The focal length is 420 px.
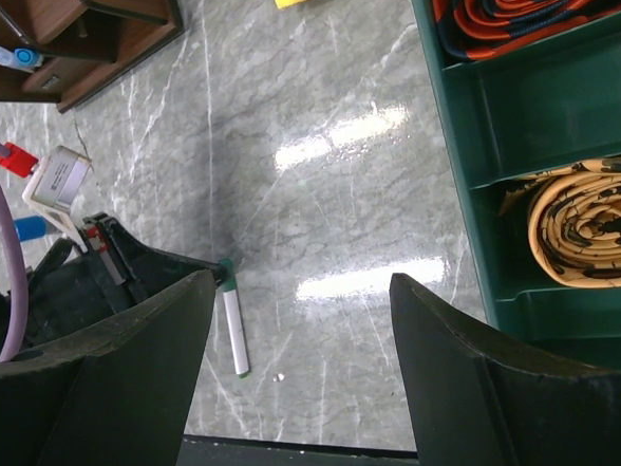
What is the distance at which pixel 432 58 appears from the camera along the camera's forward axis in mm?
193

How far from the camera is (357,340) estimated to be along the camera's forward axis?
1.154 feet

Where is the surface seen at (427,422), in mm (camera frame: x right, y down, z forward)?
(28, 45, 100)

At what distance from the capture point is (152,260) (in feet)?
1.11

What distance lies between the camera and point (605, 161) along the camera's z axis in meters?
0.17

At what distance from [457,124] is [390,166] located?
96 mm

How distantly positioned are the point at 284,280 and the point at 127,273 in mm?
130

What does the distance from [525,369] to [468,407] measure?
0.56 inches

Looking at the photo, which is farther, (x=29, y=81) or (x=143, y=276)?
(x=29, y=81)

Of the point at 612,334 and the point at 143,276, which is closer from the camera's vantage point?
the point at 612,334

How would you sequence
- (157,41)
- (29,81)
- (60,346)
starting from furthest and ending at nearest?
1. (29,81)
2. (157,41)
3. (60,346)

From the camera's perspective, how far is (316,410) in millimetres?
393

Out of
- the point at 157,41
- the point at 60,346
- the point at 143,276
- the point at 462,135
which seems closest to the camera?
the point at 60,346

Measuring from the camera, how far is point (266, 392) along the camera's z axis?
0.42 metres

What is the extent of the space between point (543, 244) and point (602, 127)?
0.276 feet

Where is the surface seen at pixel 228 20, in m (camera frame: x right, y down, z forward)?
(-0.068, -0.175, 0.339)

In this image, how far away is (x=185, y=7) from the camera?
0.36m

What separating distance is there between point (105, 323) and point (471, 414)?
0.262 ft

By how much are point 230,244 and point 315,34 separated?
19.9cm

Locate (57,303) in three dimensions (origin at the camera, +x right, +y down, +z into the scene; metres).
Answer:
(-0.183, 0.051, 0.300)

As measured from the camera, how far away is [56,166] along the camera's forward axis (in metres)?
0.28

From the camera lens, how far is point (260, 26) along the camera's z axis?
1.073 feet

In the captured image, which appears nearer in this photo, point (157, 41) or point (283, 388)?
point (157, 41)
